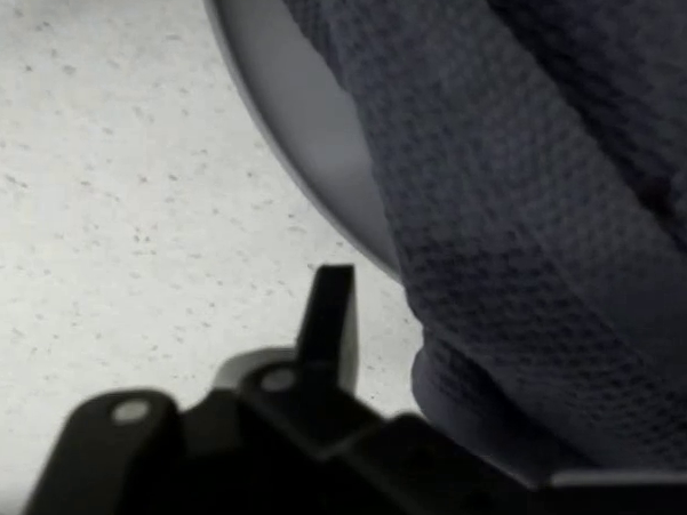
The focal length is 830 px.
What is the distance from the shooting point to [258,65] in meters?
0.20

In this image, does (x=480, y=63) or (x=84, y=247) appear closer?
(x=480, y=63)

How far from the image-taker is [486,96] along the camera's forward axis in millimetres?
130

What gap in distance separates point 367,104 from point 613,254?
50 millimetres

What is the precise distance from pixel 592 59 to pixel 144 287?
20.0cm

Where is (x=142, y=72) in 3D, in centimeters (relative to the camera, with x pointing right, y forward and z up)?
(-5.4, 23.0, 5.0)

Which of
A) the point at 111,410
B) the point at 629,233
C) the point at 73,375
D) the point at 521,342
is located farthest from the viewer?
the point at 73,375

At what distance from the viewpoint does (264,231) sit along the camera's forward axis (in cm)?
26.5

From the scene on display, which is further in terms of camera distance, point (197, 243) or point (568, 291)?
point (197, 243)

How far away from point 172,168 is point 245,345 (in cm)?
8.4

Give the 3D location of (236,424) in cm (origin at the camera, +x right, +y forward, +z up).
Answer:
(-1.4, 11.8, -2.3)

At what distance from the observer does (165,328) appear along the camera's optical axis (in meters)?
0.32

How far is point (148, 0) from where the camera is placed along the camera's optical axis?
0.21m

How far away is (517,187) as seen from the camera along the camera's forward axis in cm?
13.6

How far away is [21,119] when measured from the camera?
0.832ft

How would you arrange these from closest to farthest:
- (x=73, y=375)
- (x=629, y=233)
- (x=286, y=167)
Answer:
1. (x=629, y=233)
2. (x=286, y=167)
3. (x=73, y=375)

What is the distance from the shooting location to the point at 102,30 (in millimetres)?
222

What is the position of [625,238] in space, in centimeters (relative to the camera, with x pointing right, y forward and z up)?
(4.7, 13.4, 0.3)

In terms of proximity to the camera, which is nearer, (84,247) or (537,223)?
(537,223)

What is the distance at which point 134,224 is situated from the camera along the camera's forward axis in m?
0.28

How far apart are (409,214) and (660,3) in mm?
58

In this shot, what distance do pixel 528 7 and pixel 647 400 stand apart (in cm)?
7.7

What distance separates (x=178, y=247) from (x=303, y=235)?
45 millimetres
